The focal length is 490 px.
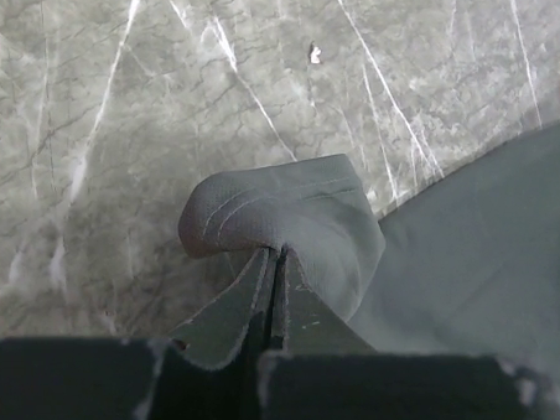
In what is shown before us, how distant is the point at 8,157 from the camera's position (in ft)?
0.678

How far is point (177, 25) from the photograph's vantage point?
0.841 feet

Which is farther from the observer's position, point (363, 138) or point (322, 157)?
point (363, 138)

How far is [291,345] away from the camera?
78mm

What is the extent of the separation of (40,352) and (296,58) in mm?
279

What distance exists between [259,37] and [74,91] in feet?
0.362

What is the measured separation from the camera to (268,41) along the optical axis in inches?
11.19

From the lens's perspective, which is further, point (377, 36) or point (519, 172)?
point (519, 172)

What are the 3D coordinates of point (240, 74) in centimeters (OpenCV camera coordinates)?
(-2.2, -7.6, 27.1)

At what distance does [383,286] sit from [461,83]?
0.183 metres

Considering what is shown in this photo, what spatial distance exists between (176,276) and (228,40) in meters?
0.133

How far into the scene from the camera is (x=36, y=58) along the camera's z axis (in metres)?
0.218

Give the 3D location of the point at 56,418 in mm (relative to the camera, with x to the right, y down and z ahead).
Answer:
(-14, 13, 32)

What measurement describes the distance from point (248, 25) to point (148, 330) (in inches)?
6.91

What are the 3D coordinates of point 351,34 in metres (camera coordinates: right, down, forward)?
(0.048, -0.118, 0.320)

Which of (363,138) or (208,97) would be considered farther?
(363,138)

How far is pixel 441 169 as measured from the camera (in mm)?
345

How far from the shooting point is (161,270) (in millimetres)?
232

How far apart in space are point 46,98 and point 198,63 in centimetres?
7.9

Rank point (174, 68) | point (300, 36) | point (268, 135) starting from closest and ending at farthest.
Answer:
point (174, 68) → point (268, 135) → point (300, 36)

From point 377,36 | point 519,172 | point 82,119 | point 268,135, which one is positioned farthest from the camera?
point 519,172

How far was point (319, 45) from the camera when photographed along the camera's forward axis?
0.996ft

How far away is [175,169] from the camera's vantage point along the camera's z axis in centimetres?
24.3
